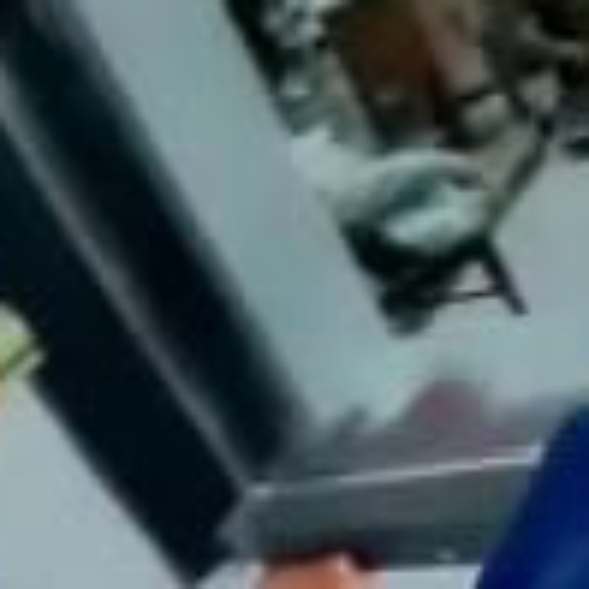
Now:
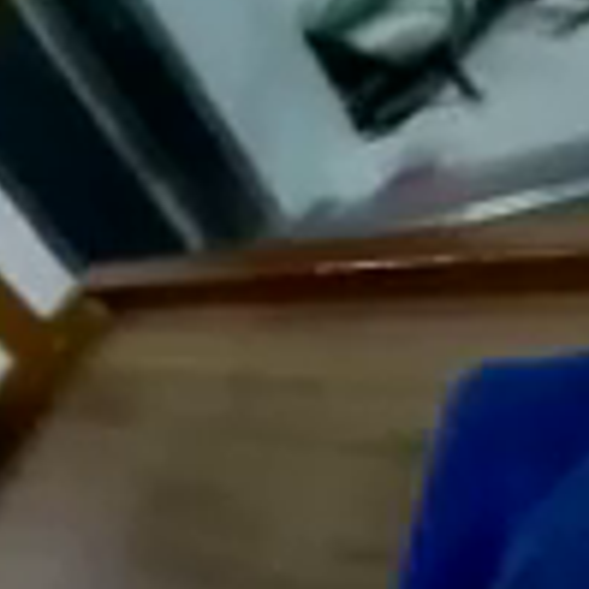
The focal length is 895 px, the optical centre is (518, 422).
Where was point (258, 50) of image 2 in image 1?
[295, 242]
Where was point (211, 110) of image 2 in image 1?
[246, 314]
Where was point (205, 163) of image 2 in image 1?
[239, 370]
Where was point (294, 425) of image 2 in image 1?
out of view
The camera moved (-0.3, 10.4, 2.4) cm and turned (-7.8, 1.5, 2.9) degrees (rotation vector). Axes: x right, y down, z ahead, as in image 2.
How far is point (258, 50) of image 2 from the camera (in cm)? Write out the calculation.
Same point in image 1: (295, 242)
Lens distortion: too large to triangulate
Depth by eye: about 97.2 cm
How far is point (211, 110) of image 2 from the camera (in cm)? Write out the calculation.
Same point in image 1: (246, 314)
Lens distortion: too large to triangulate
Depth by eye: about 89.4 cm
